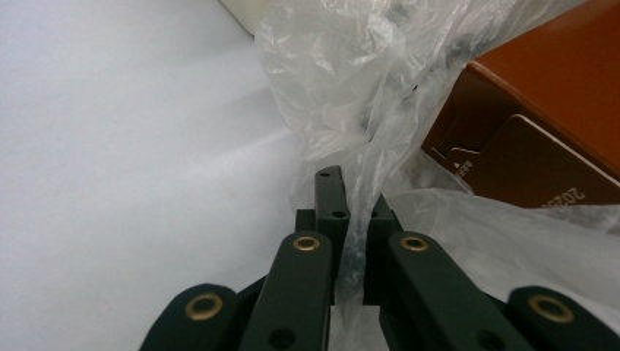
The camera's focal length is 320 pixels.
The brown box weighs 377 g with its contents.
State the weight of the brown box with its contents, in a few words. 377 g
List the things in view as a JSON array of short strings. ["black gripper", "clear plastic bag", "brown box", "white surface", "off-white object at the top edge"]
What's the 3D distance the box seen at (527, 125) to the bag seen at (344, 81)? about 52mm
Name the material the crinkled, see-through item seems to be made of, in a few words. Thin clear plastic
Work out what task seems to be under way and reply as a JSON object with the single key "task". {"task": "gripping a clear plastic bag"}
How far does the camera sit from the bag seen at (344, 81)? about 101mm
